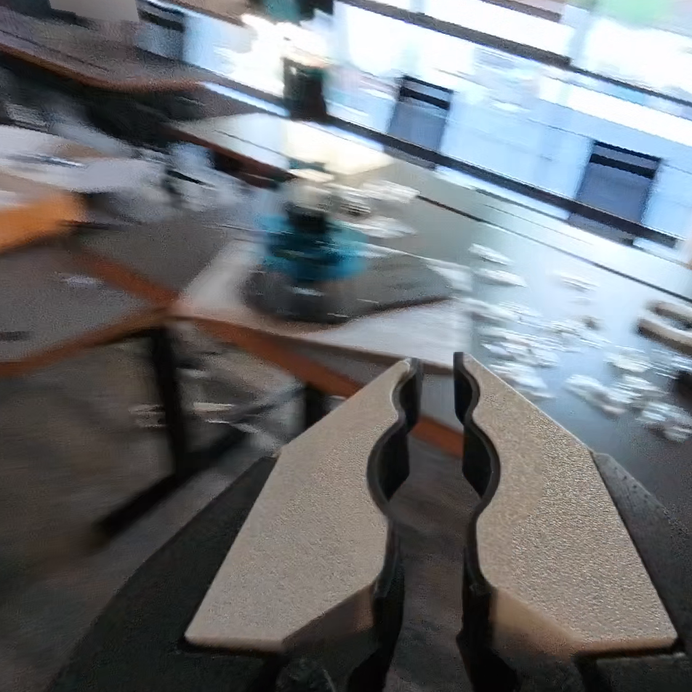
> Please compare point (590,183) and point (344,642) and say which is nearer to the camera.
Closer: point (344,642)
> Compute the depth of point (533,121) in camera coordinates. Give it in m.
It's 3.70 metres away.
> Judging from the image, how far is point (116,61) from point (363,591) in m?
It's about 3.52 metres.
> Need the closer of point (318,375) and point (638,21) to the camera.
I'd say point (318,375).
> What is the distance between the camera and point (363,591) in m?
Roughly 0.07 metres.
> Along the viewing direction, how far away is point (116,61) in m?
It's roughly 3.08 metres from the lens.
